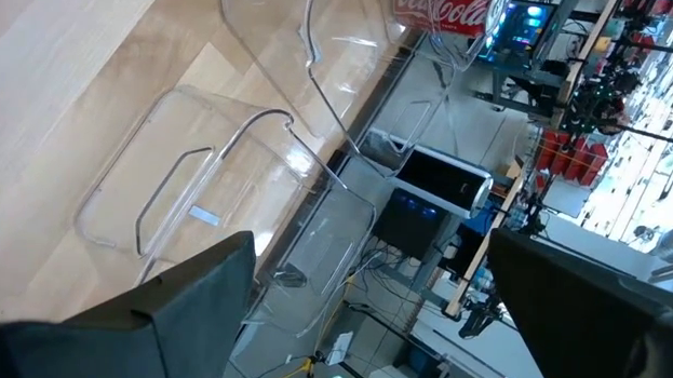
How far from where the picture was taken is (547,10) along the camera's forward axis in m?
2.92

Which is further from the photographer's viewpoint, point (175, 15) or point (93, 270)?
point (93, 270)

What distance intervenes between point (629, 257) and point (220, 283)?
13.894 feet

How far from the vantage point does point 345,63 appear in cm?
42.9

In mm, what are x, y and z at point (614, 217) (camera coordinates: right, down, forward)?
(2683, 277, 3397)

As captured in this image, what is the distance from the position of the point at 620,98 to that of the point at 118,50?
3980mm

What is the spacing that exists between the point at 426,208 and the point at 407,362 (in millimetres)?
1646

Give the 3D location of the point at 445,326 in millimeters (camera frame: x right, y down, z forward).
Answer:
(1100, 1391, 3551)

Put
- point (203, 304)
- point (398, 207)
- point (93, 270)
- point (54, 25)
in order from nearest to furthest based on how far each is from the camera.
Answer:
1. point (203, 304)
2. point (54, 25)
3. point (93, 270)
4. point (398, 207)

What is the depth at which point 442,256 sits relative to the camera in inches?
121.74

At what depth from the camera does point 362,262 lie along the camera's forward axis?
3139 millimetres

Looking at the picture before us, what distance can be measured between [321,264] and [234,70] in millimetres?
239

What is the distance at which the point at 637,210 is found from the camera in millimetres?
3306

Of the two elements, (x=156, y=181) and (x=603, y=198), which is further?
(x=603, y=198)

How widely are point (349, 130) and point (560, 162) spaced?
3.86 metres

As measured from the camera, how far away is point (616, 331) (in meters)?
0.07

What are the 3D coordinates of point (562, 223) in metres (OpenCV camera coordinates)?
(2.253, 0.340, 3.512)

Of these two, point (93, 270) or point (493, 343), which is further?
point (493, 343)

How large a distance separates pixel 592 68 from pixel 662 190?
1.36m

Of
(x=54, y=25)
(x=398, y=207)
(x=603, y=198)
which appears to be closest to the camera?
(x=54, y=25)

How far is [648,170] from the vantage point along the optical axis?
3.31 metres

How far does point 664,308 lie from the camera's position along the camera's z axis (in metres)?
0.06

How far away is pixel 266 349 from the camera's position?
94.04 inches
